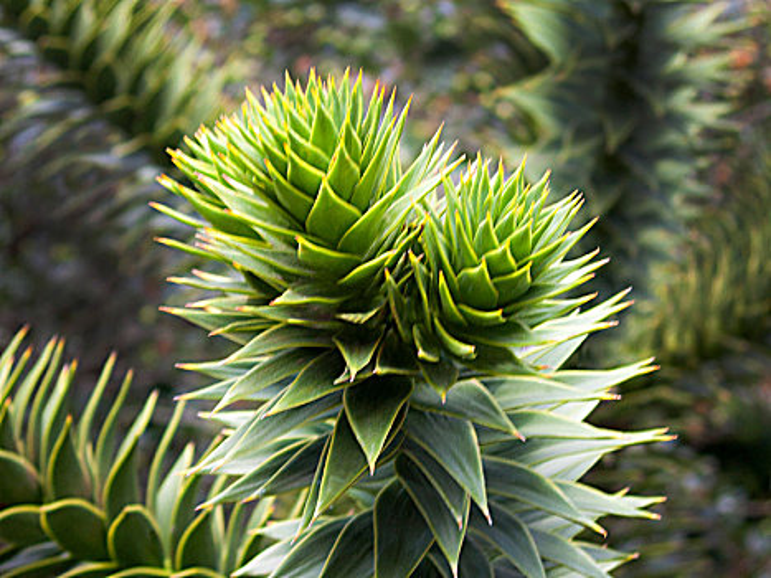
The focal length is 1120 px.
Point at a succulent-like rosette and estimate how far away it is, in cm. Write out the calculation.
Pixel: (307, 189)
Endpoints: (165, 185), (439, 179)
Apparent span = sqrt((439 - 165)^2 + (185 - 179)^2) = 274 px
Physical span ≈ 9.5 cm
Distance from the camera = focal length * physical span / apparent span = 1120 * 9.5 / 274 = 38.8 cm
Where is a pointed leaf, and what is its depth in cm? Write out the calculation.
Pixel: (375, 412)
Endpoints: (370, 471), (387, 377)
Apparent span = sqrt((387 - 370)^2 + (471 - 377)^2) = 96 px
Physical span ≈ 3.3 cm
Distance from the camera = focal length * physical span / apparent span = 1120 * 3.3 / 96 = 38.5 cm
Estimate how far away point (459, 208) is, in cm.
37.5
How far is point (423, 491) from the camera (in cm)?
40.4
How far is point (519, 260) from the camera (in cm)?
37.7
